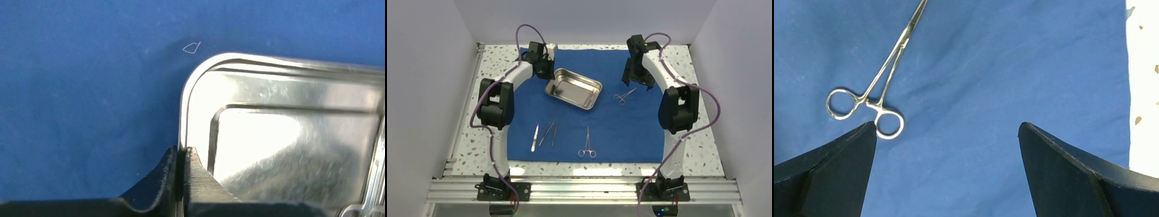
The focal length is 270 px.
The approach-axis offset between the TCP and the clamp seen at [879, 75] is 7 centimetres.
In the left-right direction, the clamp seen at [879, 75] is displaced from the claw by 5 centimetres left.
